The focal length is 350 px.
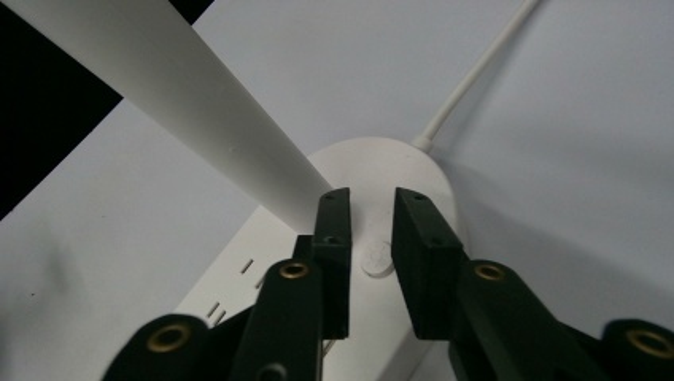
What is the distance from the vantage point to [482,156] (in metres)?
0.17

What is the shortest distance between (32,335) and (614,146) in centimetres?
39.1

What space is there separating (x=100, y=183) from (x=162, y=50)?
33.9cm

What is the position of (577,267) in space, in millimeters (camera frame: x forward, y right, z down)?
(128, 90, 29)

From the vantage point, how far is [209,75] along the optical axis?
3.12 inches

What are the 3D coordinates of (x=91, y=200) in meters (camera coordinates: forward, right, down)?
(0.334, -0.239, 0.010)

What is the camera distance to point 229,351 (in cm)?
6.1

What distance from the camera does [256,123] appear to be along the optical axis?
93 mm

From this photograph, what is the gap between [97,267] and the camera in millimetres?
271

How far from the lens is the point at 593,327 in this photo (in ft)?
0.38

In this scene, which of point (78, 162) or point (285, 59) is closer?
point (285, 59)

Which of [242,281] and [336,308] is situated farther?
[242,281]

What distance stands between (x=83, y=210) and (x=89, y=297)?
0.372 ft

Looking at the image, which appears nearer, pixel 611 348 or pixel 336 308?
pixel 611 348

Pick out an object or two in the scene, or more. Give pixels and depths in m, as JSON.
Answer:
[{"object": "round button", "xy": [377, 259], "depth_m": 0.130}]

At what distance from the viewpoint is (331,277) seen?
7.2cm

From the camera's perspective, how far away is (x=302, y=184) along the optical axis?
0.368 feet
